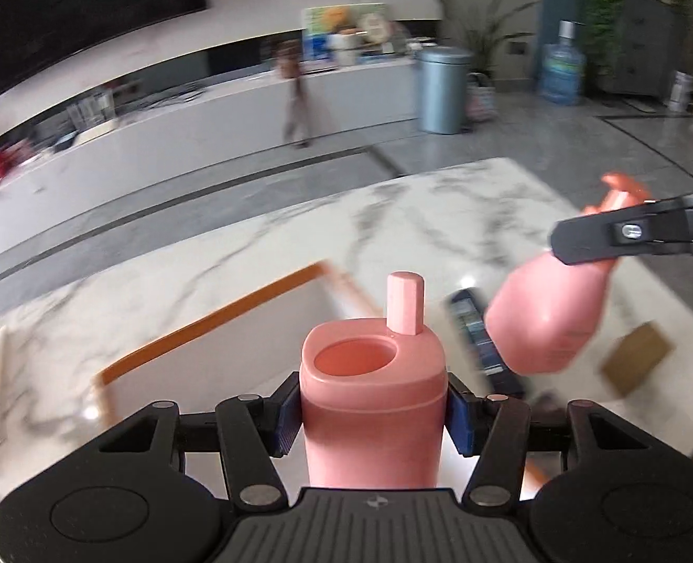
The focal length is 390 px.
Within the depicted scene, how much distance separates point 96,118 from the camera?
1413mm

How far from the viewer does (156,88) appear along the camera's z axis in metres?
1.560

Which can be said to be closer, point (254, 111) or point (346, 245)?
point (346, 245)

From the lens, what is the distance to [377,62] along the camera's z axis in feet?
5.412

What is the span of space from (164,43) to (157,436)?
1.888 m

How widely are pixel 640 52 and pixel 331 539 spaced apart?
11.064 ft

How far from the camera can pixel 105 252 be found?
1.255 metres

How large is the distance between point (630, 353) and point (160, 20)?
1.837 m

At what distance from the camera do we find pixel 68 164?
52.17 inches

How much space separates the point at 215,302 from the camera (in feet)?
1.503

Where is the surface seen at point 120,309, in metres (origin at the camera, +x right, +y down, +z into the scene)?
(-0.304, 0.035, 0.462)

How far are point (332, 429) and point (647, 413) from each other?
1.221ft

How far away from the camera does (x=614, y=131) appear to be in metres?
1.813

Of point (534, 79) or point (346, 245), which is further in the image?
point (534, 79)

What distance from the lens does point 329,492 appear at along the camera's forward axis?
0.061 m

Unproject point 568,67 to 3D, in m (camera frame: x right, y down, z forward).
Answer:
(1.379, -1.376, 1.924)

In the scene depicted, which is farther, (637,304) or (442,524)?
(637,304)

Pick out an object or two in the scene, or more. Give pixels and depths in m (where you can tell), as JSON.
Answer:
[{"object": "brown cardboard box", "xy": [637, 358], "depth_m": 0.285}, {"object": "white marble table", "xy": [428, 222], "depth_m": 0.540}, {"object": "spout", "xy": [405, 305], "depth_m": 0.130}, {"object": "orange-rimmed box", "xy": [207, 326], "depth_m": 0.293}, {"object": "dark can", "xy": [480, 342]}]
